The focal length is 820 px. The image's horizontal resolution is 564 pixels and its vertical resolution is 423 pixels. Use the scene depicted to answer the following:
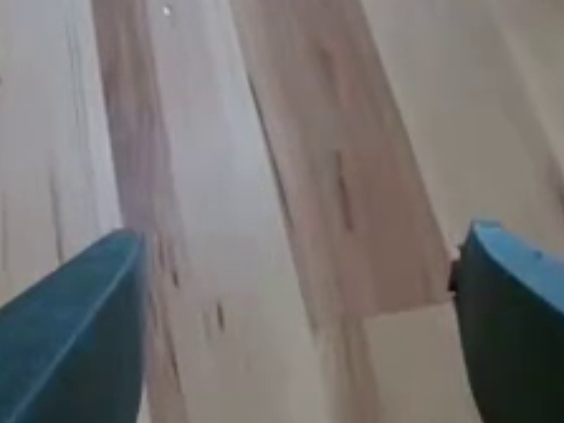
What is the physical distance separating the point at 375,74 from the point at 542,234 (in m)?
0.07

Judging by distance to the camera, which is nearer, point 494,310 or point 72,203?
point 494,310

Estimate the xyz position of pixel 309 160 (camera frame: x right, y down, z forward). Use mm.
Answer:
(8, -15, 239)

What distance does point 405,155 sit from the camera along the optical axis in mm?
245

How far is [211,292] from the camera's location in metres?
0.22

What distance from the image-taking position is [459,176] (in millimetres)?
245

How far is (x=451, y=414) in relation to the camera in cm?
21.5

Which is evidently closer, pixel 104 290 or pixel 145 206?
pixel 104 290

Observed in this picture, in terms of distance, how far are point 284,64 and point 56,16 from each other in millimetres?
73

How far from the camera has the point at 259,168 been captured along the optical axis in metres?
0.24

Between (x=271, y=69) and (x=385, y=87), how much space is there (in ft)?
0.12

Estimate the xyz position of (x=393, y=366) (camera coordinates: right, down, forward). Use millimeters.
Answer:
(28, 39, 218)

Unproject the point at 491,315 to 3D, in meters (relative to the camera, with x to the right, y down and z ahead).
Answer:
(0.023, 0.011, 0.095)

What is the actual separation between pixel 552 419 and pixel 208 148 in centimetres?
16.5

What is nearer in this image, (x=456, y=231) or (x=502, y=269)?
(x=502, y=269)

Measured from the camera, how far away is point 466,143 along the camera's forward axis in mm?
250

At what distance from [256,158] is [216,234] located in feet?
0.09

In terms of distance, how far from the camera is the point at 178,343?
21.1cm

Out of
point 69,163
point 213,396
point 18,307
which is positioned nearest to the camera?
point 18,307

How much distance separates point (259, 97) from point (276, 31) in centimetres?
2.6

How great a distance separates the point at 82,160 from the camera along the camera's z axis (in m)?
0.23

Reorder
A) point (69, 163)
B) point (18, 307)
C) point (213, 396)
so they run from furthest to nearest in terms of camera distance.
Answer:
point (69, 163), point (213, 396), point (18, 307)

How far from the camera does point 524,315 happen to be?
87mm
